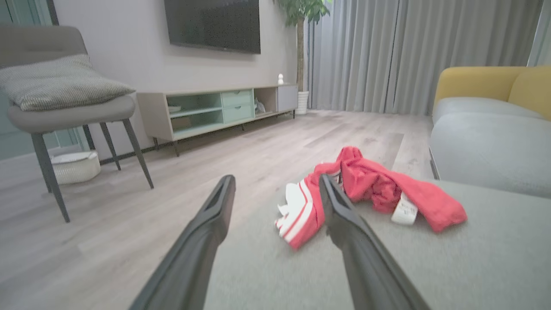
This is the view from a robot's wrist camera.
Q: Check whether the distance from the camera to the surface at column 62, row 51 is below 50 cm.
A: No.
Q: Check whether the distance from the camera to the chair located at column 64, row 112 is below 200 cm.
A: Yes.
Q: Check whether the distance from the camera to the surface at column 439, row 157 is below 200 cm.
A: Yes.
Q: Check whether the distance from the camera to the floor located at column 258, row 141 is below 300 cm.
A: Yes.
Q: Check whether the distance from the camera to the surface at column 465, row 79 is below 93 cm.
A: No.
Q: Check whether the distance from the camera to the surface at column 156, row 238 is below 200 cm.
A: Yes.
